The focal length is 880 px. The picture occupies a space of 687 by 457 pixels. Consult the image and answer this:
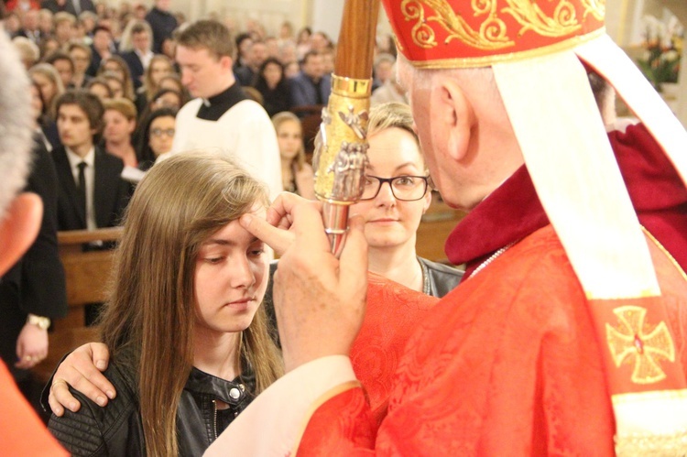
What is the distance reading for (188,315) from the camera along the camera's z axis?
2.27m

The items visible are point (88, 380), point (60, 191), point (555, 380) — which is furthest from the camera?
point (60, 191)

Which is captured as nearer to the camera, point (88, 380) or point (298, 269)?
point (298, 269)

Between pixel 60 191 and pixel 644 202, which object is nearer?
pixel 644 202

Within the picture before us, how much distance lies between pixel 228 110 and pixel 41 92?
2798mm

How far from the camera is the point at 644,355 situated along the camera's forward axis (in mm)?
1415

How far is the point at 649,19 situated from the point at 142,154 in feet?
18.8

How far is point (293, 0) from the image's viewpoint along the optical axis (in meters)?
18.1

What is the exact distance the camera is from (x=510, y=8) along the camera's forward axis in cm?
158

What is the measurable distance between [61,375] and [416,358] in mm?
1014

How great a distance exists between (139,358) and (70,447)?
29 cm

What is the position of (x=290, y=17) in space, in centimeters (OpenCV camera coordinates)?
(-109, -435, 1808)

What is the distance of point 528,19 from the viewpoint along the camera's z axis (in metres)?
1.57

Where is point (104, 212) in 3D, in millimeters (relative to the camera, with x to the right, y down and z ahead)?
(-1494, -103, 5480)

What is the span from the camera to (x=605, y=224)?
1.46 m

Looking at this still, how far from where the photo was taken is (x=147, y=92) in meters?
8.69

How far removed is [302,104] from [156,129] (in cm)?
471

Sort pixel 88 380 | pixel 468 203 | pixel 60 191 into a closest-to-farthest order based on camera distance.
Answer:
pixel 468 203 < pixel 88 380 < pixel 60 191

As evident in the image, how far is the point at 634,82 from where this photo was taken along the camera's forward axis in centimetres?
161

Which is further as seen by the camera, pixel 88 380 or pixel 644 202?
pixel 88 380

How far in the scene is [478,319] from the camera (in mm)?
1479

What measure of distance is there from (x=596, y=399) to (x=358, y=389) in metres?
0.44

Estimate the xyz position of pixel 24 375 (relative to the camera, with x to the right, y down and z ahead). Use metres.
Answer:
(-1.61, 0.75, 4.43)
